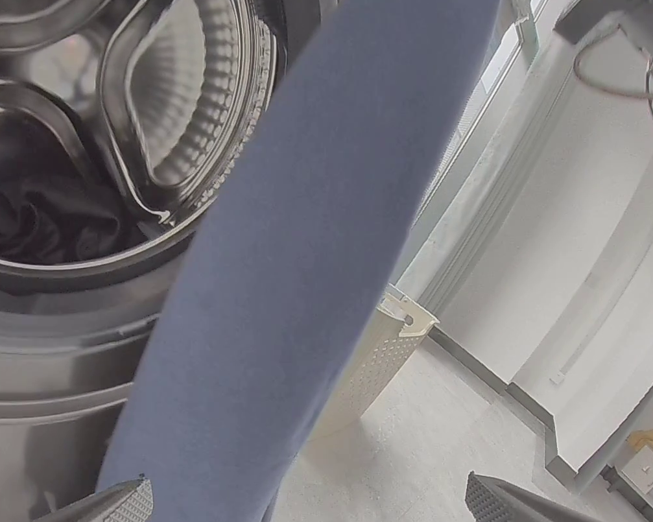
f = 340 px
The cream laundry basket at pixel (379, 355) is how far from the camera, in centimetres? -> About 64 cm
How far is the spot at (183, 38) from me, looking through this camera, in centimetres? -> About 39 cm
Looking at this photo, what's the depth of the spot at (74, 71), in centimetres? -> About 31 cm
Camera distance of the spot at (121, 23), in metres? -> About 0.31 m
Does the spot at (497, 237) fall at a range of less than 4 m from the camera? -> Yes
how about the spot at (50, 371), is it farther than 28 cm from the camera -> No
